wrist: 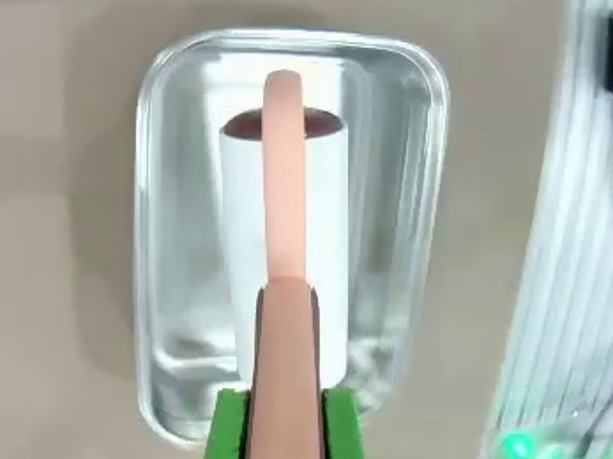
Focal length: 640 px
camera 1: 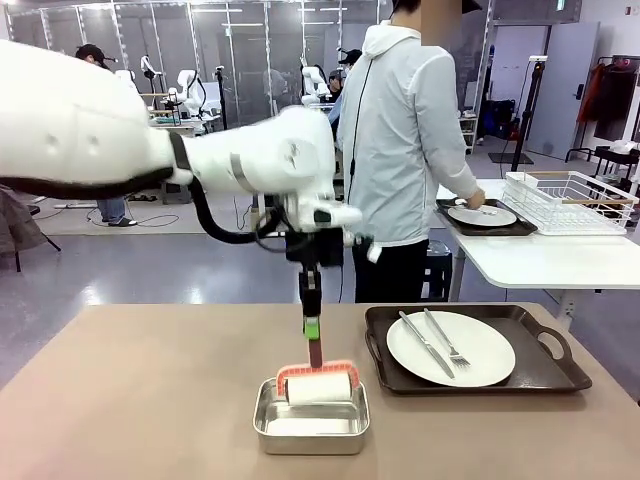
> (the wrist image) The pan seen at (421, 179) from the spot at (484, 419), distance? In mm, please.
225 millimeters
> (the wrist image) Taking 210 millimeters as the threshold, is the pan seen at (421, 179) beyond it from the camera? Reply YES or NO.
YES
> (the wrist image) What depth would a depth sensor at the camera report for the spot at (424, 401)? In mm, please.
399 millimeters
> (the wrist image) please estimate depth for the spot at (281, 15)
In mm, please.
287 millimeters
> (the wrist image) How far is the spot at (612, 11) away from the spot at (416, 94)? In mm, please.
384 millimeters
